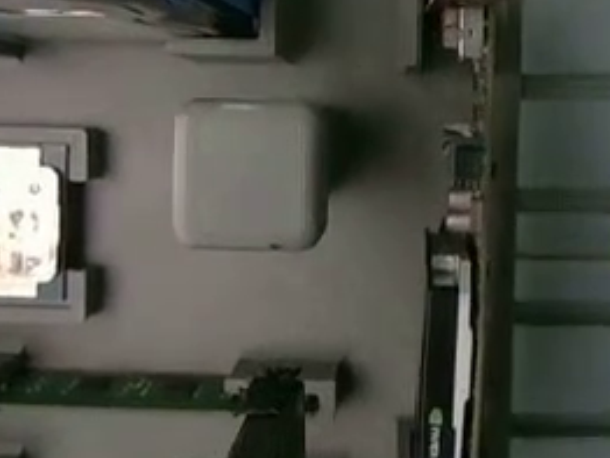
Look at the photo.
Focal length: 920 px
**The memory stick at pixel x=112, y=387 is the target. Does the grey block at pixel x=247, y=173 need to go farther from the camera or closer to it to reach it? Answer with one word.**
farther

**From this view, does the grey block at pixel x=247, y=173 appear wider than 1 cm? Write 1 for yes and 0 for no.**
1

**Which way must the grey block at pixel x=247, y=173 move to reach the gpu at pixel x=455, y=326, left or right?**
right

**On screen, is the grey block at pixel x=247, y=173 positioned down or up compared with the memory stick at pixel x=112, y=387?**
up

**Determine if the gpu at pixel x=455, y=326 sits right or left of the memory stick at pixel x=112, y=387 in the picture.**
right

